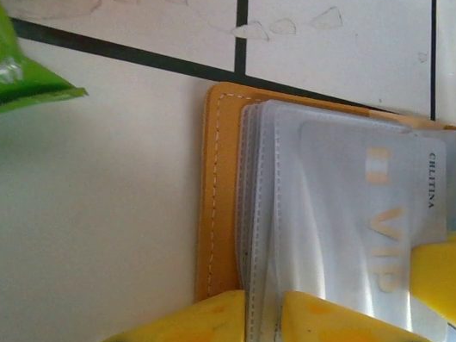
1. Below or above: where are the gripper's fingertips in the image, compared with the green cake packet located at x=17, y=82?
Below.
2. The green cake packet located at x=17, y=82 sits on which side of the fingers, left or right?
Left.
